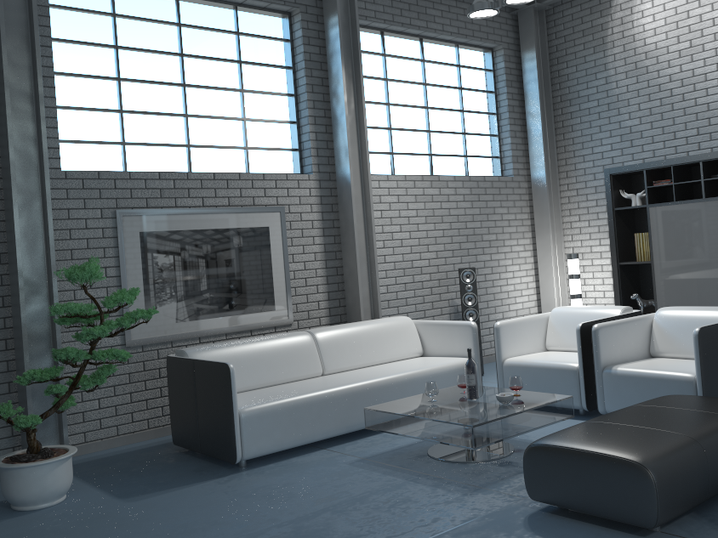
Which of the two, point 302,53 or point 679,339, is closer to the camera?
point 679,339

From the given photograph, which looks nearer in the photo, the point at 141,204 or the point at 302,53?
the point at 141,204

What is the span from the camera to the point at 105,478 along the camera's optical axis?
4.67m

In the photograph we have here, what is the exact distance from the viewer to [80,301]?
535 cm

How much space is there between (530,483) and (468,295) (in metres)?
3.85

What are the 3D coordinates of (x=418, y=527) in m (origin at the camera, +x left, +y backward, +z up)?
(-0.27, -3.44, -1.16)

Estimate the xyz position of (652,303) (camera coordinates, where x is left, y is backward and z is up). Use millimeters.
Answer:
(-2871, -7396, -339)

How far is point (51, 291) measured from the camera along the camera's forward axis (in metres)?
4.97

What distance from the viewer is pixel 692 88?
7352 millimetres

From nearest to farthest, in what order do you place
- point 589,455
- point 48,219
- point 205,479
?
point 589,455 → point 205,479 → point 48,219

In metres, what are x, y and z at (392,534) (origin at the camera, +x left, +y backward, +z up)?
(-0.15, -3.38, -1.17)

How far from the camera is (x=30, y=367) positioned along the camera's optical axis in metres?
4.92

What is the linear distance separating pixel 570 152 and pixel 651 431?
5530 millimetres

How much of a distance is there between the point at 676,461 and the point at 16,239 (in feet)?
13.1

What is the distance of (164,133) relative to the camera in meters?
6.01

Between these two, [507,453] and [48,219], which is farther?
[48,219]

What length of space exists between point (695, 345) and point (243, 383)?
9.54ft

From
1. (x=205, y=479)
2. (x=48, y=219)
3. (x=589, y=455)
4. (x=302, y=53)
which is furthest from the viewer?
(x=302, y=53)

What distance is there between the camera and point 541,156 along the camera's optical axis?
8.39 m

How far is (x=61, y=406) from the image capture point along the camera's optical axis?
4.38m

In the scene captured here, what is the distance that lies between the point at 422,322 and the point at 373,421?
5.75ft

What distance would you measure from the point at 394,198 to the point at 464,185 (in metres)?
1.02

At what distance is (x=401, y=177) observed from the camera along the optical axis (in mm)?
7382
